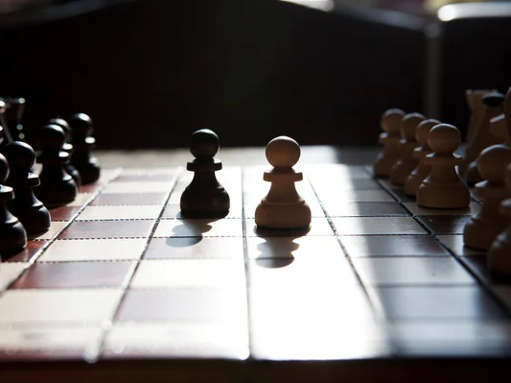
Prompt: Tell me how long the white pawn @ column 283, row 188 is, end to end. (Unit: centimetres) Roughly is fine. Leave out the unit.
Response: 4

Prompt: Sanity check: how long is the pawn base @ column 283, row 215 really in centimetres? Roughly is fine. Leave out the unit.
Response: 2

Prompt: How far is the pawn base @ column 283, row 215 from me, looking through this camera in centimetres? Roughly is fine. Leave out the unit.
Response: 47

